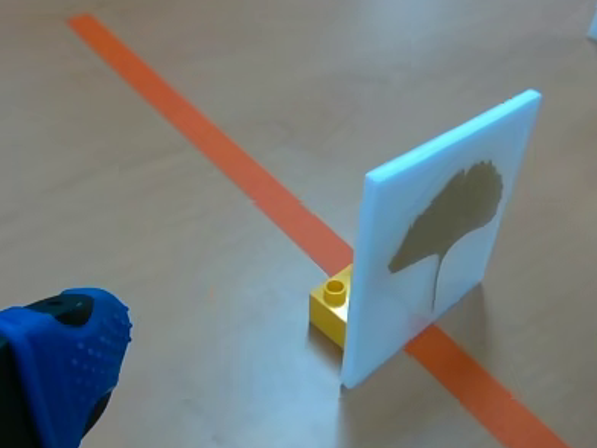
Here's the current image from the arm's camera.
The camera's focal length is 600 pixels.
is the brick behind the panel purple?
no, it's yellow
Compare the depth of pixel (34, 291) and the ginkgo card at (445, 253); which is closer to the camera?
ginkgo card at (445, 253)
Is pixel (341, 197) more remote from the camera than pixel (379, 366)? Return a boolean.
true
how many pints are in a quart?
there are 2 pints in a quart.
From the camera, how far is the yellow brick at (332, 311)? [millimetres] Leave out the unit.
244
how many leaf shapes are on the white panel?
there's one leaf shape on it.
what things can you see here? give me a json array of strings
["white panel with a leaf shape", "yellow brick", "orange stripe", "blue and black gripper finger"]
